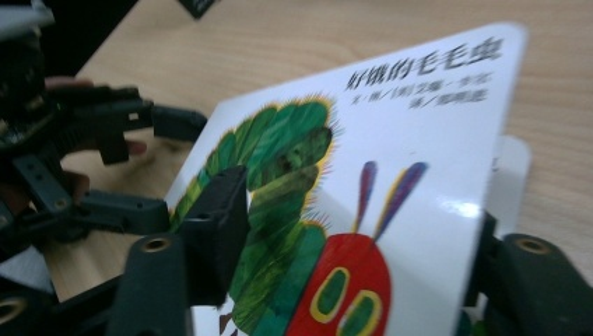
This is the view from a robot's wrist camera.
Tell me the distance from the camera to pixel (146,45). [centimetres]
37.4 cm
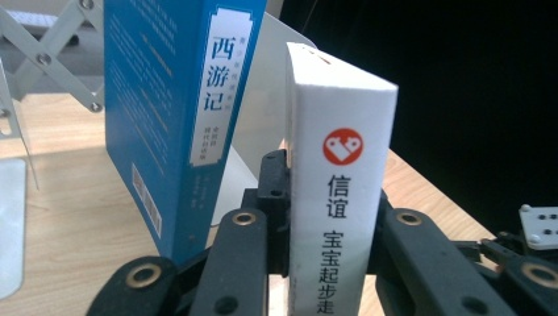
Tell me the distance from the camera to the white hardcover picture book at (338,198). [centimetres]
6.6 cm
